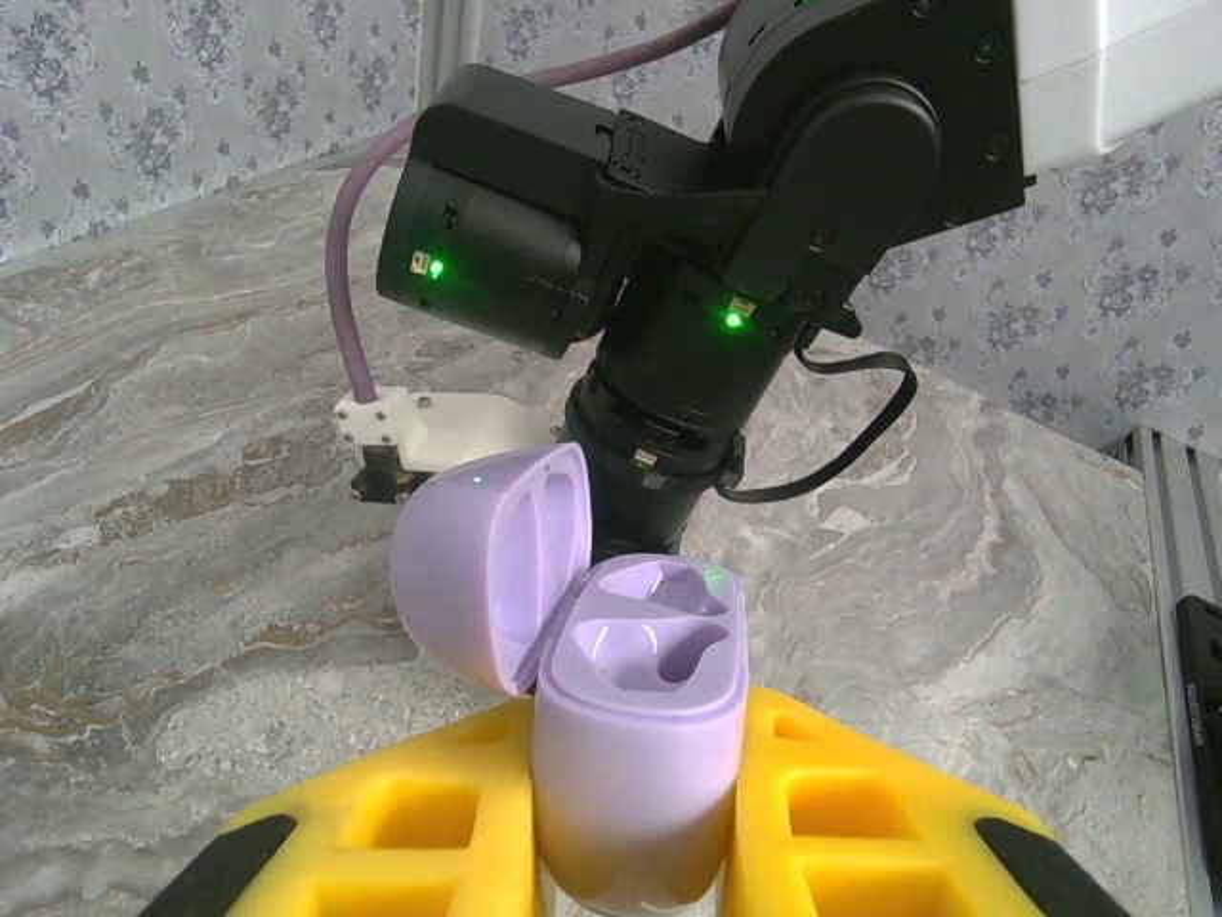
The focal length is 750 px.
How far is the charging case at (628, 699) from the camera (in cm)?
7.0
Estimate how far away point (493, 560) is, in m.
0.068
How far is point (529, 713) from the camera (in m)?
0.080
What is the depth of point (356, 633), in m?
0.332
